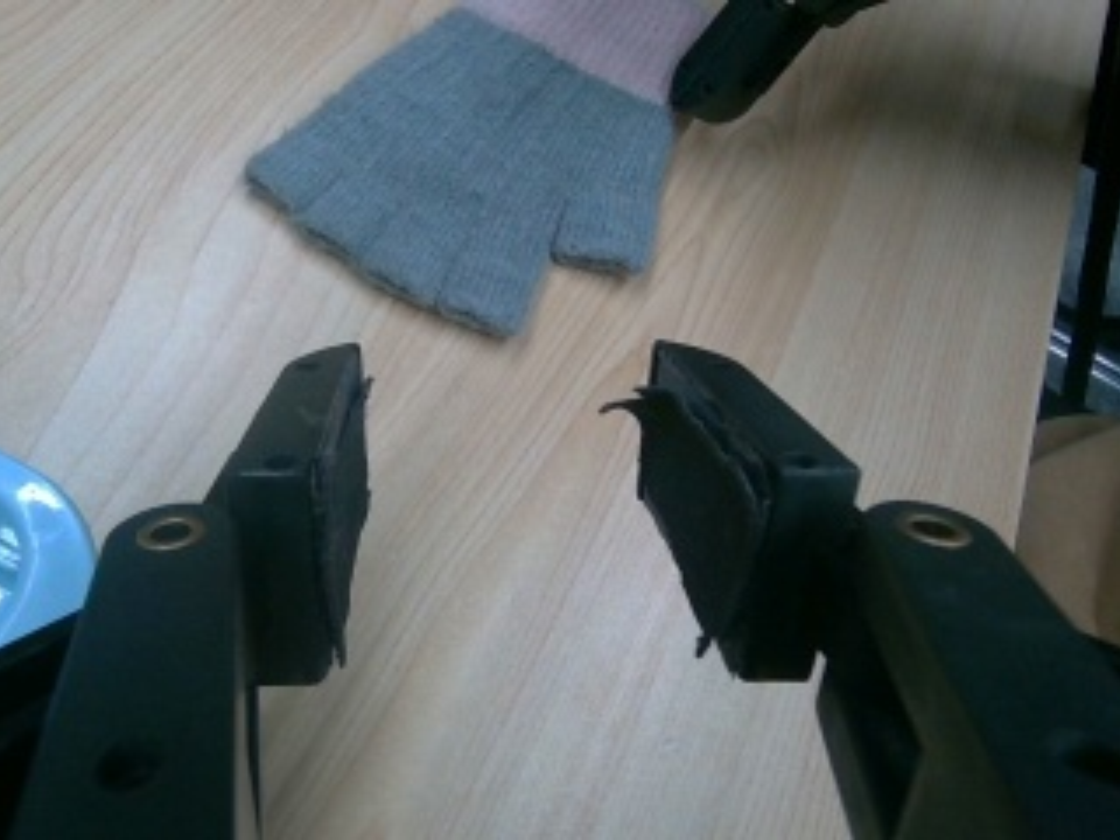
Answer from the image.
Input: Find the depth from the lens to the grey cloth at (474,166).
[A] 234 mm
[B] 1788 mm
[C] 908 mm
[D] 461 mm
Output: A
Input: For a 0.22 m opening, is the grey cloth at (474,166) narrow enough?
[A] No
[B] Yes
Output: B
